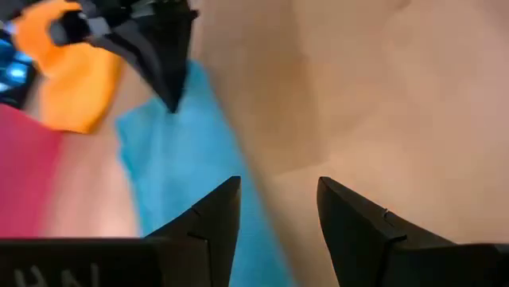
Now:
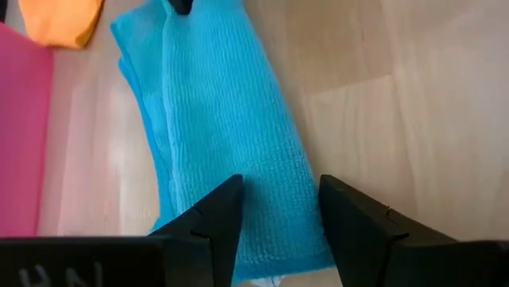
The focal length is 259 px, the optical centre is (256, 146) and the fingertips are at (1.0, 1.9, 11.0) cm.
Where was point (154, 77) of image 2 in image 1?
[147, 159]
